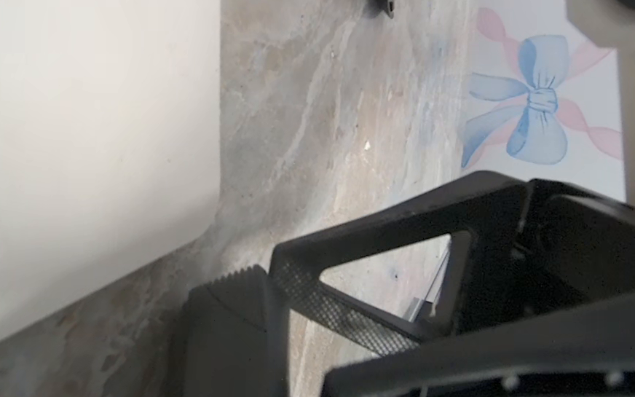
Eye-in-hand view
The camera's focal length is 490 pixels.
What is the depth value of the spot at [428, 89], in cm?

40 centimeters from the camera.

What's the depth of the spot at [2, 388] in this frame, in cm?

8 centimeters, roughly.

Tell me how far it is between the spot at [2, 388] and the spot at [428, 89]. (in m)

It's about 0.36 meters.

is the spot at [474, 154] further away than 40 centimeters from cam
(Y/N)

Y

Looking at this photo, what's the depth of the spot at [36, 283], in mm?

That's 80 millimeters.

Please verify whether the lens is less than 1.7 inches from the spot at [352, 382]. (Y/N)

N

